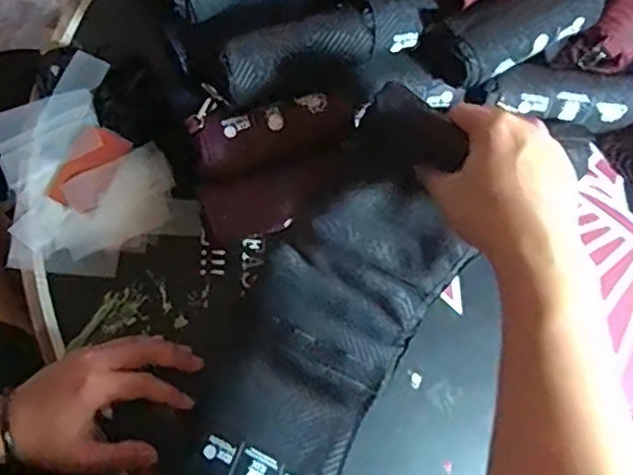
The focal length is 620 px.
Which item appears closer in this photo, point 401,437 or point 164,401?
point 164,401

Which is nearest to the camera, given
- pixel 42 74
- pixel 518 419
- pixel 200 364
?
pixel 518 419

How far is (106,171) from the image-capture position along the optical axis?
1.916 ft

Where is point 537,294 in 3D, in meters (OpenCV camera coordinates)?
(0.124, 0.031, 0.389)

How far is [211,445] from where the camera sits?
54.0 centimetres

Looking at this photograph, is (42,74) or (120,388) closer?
(120,388)

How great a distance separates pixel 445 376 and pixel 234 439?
19.5 centimetres

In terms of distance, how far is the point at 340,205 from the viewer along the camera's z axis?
553mm

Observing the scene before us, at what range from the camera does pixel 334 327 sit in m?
0.568

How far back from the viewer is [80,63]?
0.593 meters

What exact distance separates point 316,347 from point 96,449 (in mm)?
201

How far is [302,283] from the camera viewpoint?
0.581 metres

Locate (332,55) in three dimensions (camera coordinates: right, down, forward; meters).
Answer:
(0.013, -0.163, 0.549)

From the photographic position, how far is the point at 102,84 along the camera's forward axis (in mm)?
598

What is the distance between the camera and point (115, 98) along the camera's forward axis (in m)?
0.595

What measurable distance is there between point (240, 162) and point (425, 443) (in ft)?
0.956

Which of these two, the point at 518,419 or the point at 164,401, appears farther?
the point at 164,401

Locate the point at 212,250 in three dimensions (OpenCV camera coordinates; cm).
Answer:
(-10.1, 1.2, 58.8)

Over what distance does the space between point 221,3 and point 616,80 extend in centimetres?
38.9

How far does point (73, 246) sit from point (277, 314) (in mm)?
204

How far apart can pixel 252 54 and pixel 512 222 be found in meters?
0.259

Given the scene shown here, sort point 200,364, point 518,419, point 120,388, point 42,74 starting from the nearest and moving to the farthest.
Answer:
point 518,419 → point 120,388 → point 200,364 → point 42,74

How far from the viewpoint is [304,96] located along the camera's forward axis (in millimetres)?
557
